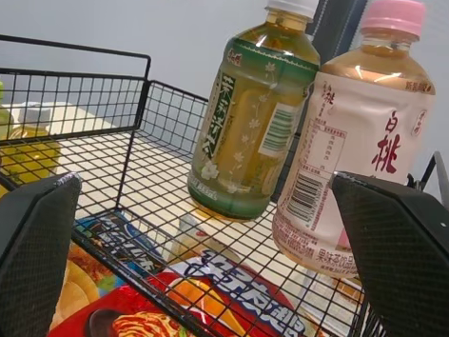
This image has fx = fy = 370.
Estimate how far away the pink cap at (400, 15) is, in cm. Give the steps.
Actual size ≈ 2.8 cm
Edges: (366, 11), (423, 19)
Size in the image = √((423 - 366)² + (19 - 11)²) = 58 px
Distance from the camera = focal length · actual size / size in the image = 370 · 2.8 / 58 = 17.9 cm
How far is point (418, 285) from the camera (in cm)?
6.8
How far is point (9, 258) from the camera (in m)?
0.06
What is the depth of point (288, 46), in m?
0.21
